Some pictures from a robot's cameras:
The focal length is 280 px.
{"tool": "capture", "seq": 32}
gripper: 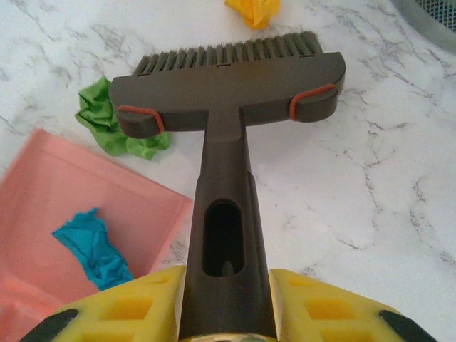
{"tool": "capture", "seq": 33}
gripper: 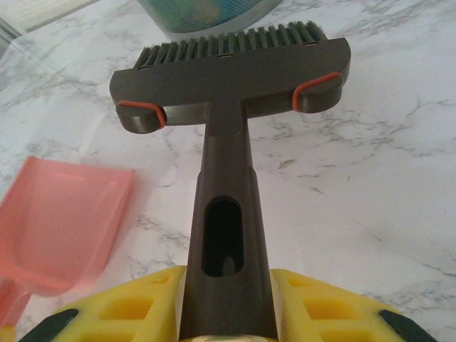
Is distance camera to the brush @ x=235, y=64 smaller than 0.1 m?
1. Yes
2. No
2
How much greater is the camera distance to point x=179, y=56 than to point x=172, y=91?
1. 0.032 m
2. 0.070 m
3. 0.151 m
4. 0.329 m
1
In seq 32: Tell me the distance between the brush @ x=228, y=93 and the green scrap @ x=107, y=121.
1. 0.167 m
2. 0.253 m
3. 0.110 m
3
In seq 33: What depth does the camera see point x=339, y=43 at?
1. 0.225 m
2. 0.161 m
2
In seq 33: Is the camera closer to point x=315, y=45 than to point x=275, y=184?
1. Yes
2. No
1
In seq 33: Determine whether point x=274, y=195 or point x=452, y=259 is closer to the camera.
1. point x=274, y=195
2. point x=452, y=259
2
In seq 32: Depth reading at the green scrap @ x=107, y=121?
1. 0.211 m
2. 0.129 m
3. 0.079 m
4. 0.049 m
1
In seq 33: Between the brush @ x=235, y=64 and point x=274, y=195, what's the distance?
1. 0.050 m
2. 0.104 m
2
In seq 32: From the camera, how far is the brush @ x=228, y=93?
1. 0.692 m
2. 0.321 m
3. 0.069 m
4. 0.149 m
4
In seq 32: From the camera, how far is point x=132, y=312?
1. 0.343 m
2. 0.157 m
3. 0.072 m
3
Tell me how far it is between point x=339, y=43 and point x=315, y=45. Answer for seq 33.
0.014 m
